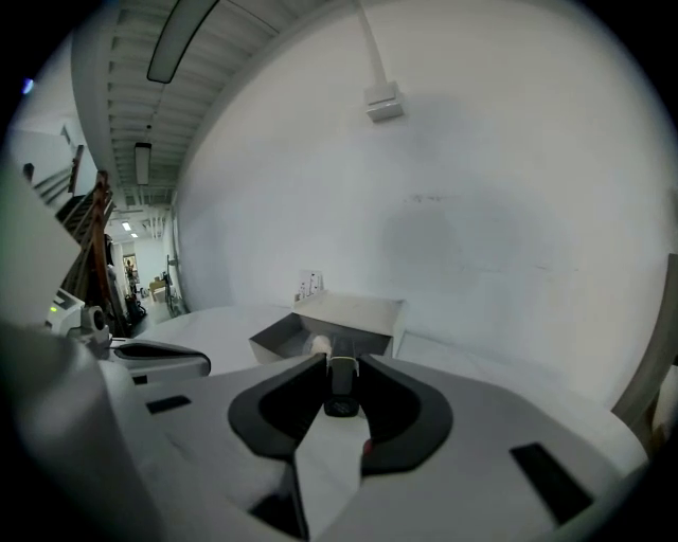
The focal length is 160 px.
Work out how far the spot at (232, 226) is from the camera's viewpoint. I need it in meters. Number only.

0.707

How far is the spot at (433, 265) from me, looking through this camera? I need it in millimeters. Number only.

314

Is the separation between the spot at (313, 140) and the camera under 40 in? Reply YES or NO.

YES

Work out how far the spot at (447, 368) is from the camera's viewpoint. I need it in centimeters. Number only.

23.3

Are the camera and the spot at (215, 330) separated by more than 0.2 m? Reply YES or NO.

YES

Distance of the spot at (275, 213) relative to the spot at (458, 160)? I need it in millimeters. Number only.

554

